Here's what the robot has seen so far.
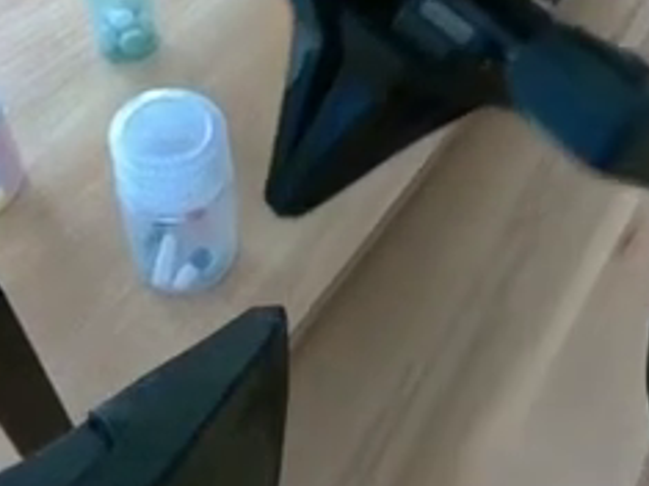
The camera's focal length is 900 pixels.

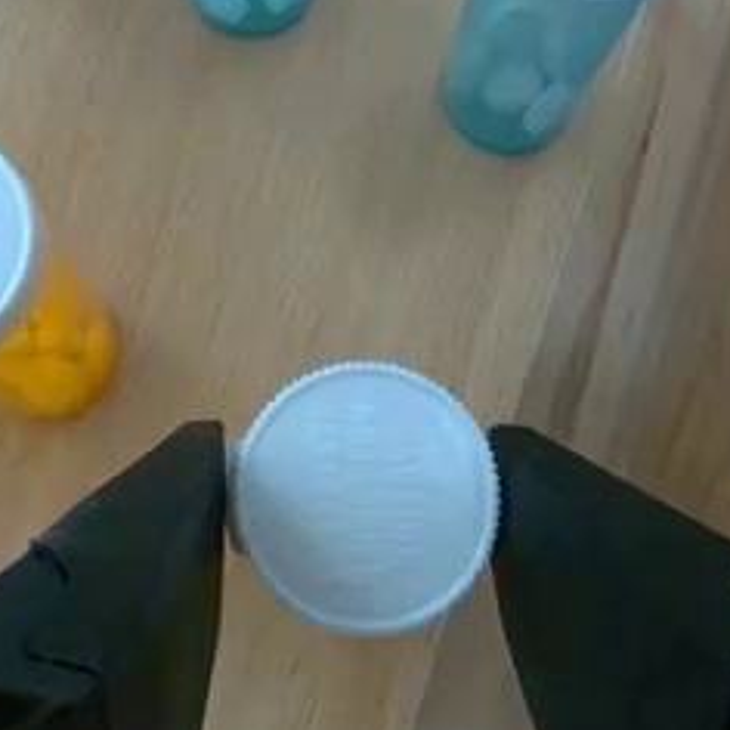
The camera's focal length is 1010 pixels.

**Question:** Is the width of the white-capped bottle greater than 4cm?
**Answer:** No

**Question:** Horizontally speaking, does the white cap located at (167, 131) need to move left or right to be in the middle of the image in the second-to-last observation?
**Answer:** Right

